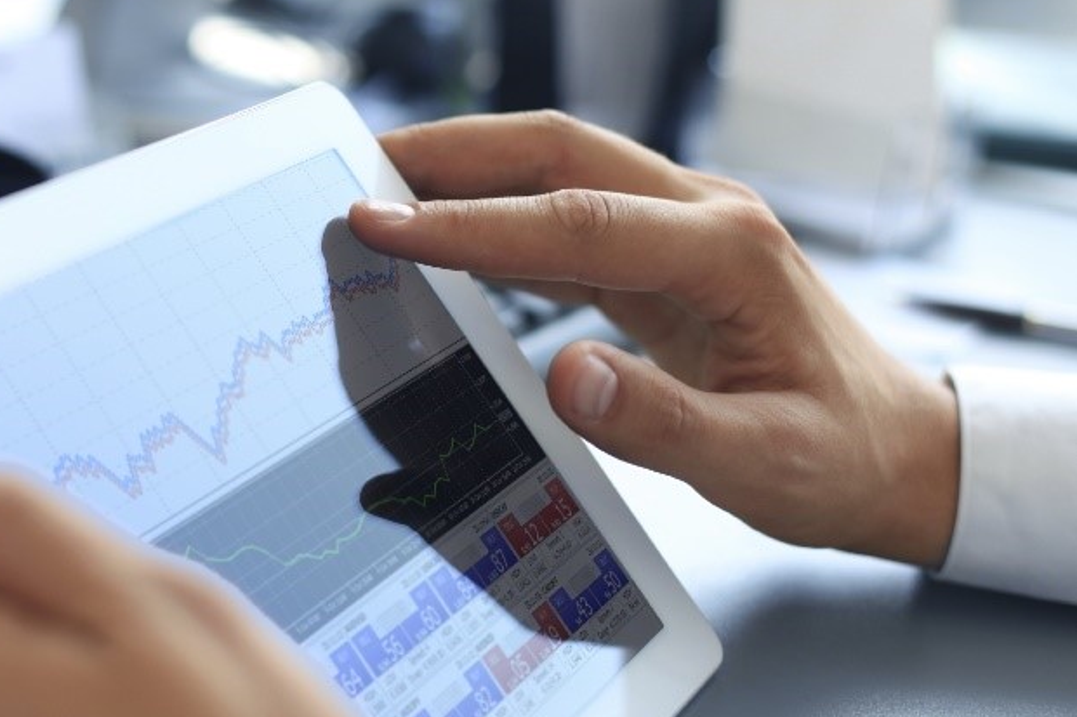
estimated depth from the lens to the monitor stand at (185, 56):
1.33 m
